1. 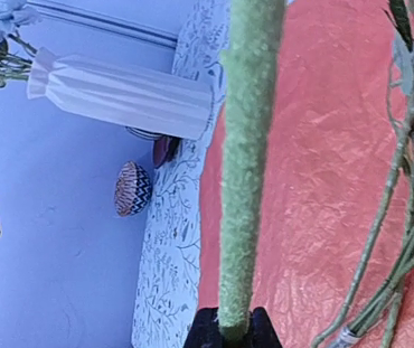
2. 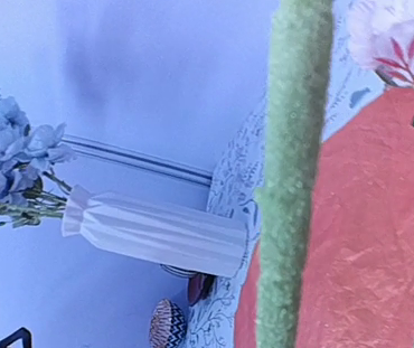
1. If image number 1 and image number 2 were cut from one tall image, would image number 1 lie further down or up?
down
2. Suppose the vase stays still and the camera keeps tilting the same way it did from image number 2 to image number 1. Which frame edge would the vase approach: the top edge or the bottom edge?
the top edge
